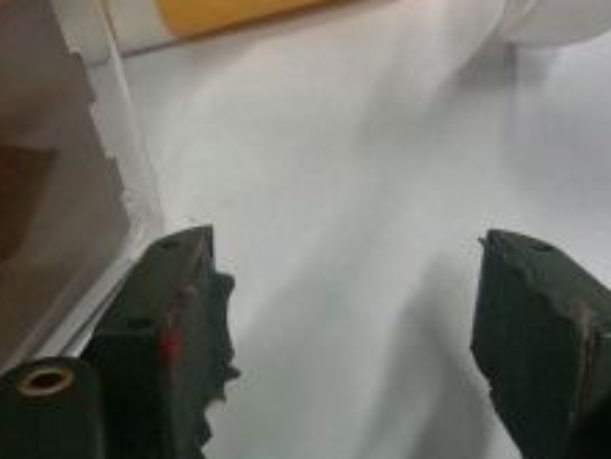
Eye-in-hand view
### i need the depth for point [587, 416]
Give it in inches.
About 2.8 inches.

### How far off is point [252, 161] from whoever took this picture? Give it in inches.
About 5.7 inches.

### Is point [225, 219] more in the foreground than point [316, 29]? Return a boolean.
True

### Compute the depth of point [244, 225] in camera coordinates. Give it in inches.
About 5.3 inches.

